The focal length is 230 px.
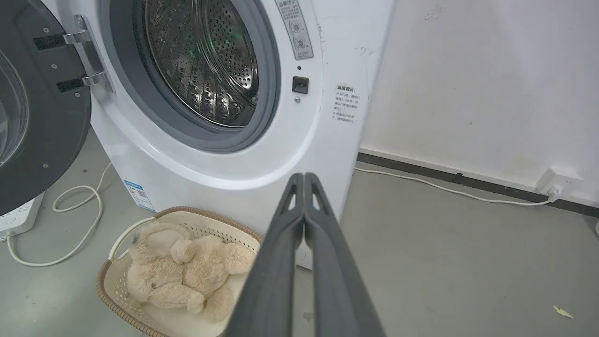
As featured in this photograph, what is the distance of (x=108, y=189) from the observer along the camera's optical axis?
80.8cm

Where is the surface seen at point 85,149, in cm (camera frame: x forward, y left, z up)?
(98.3, 93.3, 7.7)

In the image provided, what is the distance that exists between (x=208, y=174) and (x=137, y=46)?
11.47 inches

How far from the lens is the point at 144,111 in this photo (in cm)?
46.7

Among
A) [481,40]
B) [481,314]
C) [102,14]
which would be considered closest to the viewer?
[102,14]

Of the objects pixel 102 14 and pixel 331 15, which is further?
pixel 102 14

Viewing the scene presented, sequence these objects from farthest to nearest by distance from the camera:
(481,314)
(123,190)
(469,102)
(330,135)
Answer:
(123,190) → (469,102) → (481,314) → (330,135)

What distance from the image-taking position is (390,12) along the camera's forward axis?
0.23 meters

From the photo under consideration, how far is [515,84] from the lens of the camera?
0.63 m

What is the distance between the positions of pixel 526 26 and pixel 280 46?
2.279 feet

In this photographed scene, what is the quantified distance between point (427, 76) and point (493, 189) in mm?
504

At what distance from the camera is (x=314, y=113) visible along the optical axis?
33.3 centimetres

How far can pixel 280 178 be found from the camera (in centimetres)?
41.3

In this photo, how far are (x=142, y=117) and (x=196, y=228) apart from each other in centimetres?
29.1

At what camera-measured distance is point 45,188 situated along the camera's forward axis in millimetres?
438

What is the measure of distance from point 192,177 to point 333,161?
341mm

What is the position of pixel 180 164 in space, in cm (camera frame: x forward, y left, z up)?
(52.8, 27.0, 0.4)

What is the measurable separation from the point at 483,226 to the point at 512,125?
336mm

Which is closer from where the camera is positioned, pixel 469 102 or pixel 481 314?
pixel 481 314

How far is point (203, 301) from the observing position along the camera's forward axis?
0.46 meters

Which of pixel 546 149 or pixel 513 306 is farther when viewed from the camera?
pixel 546 149

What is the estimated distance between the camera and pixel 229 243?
541 mm

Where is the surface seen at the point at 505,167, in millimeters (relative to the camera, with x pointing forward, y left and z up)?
(779, -730, -4)
